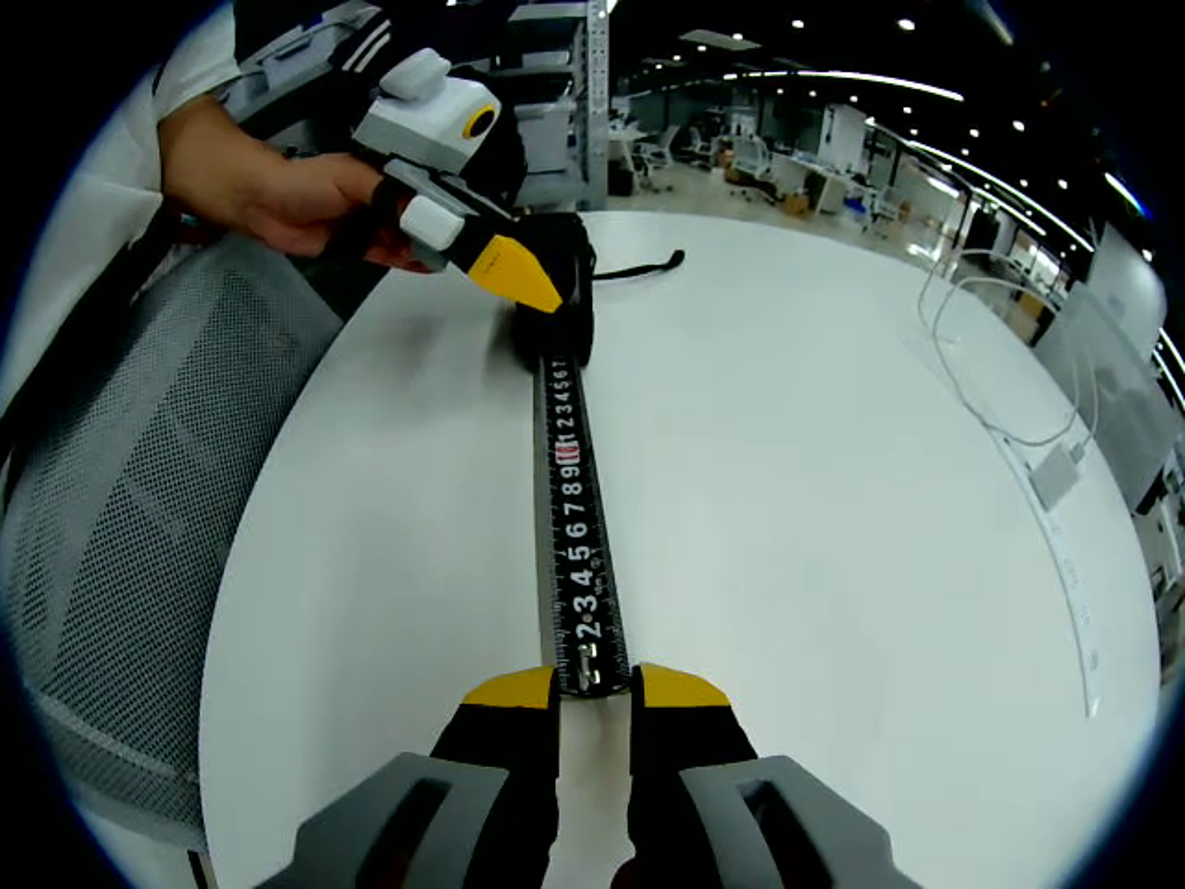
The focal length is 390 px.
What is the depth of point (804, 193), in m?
2.953
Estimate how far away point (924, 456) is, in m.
0.193
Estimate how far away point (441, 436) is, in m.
0.200
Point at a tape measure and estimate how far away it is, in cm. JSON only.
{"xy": [586, 610], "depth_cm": 12.4}
